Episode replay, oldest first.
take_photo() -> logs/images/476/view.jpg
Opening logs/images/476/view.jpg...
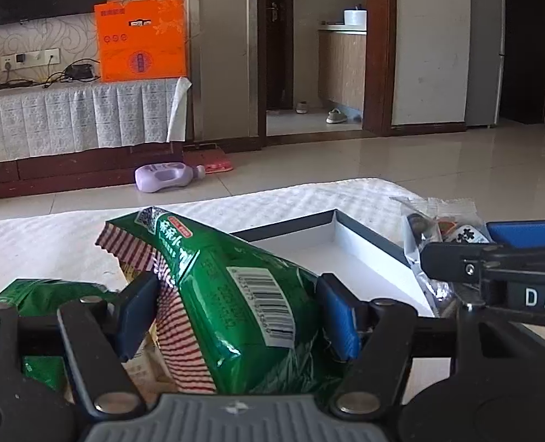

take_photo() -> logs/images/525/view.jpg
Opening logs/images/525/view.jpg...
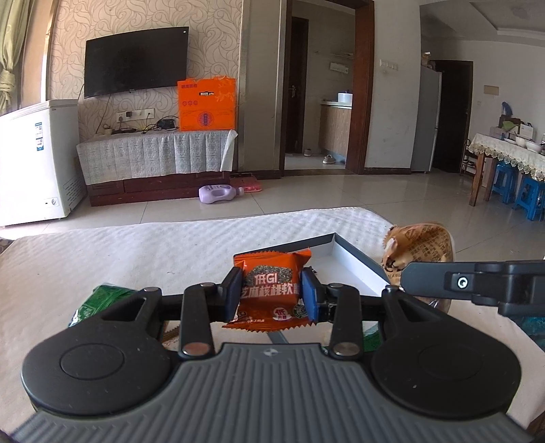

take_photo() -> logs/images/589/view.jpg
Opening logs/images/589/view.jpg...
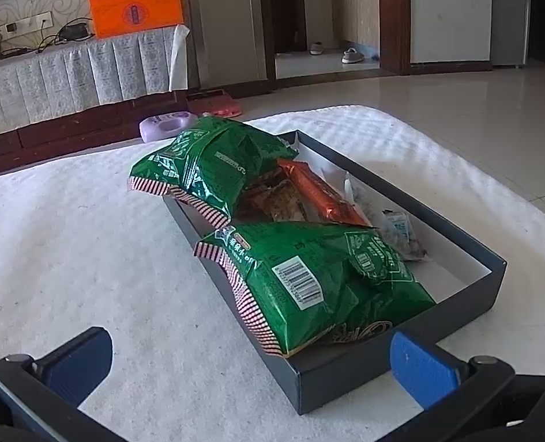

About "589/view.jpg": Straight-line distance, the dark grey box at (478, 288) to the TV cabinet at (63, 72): 1876 millimetres.
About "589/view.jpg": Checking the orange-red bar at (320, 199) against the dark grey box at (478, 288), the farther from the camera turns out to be the orange-red bar.
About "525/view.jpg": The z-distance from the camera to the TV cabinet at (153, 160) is 1688 millimetres.
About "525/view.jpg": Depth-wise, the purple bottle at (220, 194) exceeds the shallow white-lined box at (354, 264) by 1443 millimetres.
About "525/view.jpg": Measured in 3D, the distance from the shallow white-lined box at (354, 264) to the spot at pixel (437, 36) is 5471 millimetres.
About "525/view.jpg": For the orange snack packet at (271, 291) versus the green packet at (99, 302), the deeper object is the green packet.
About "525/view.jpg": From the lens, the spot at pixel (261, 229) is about 502 millimetres away.
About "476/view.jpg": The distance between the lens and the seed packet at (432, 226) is 219 millimetres.
